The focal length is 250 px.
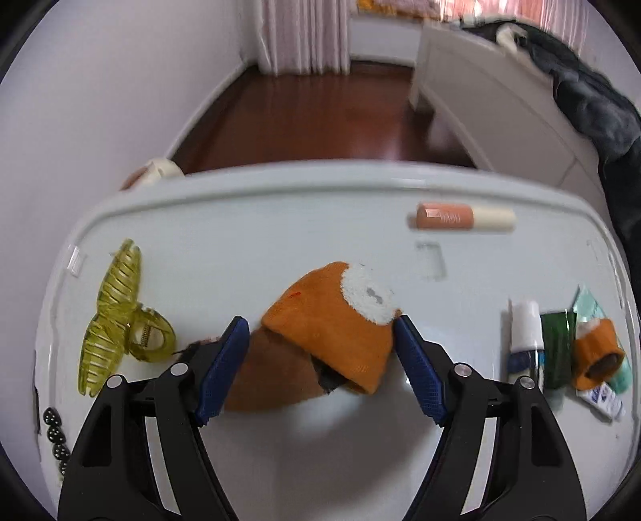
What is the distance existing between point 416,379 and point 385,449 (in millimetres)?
46

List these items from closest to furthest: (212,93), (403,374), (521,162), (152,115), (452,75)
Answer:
(403,374), (521,162), (152,115), (452,75), (212,93)

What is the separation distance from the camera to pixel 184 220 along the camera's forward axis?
0.521 feet

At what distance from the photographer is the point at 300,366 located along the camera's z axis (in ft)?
0.31

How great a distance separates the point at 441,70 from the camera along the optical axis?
64.2 cm

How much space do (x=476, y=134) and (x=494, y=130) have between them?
9.7cm

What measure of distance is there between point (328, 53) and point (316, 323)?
1.68m

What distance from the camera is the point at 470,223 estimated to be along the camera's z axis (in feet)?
0.47

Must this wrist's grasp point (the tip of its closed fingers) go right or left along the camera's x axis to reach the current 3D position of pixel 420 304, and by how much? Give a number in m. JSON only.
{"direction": "right", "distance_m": 0.054}

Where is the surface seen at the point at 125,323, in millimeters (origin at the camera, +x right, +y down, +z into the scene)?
(-108, 34, 100)

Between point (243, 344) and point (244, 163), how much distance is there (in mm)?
816

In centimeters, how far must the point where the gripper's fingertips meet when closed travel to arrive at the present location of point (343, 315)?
4.1

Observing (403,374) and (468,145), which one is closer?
(403,374)

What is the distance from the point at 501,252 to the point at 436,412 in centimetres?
13.3

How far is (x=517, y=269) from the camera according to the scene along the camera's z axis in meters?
0.14

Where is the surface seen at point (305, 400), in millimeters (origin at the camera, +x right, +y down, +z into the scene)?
(-8, 67, 104)

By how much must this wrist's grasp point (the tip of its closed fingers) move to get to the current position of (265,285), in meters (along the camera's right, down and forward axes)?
(-0.031, -0.021, 0.004)

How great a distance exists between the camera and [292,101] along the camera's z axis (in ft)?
3.41

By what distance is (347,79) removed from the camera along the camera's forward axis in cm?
121.8

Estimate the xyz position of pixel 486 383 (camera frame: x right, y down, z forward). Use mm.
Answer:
(55, 41, 62)

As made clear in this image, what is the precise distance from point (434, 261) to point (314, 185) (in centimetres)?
9.4

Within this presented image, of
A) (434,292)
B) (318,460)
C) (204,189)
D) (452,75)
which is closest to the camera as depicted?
(318,460)

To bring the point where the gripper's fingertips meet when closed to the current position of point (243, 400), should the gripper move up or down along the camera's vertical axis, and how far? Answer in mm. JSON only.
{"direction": "down", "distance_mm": 30}

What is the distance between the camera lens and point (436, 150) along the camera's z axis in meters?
0.83

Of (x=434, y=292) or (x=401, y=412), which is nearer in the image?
(x=401, y=412)

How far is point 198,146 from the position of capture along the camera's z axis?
2.677 feet
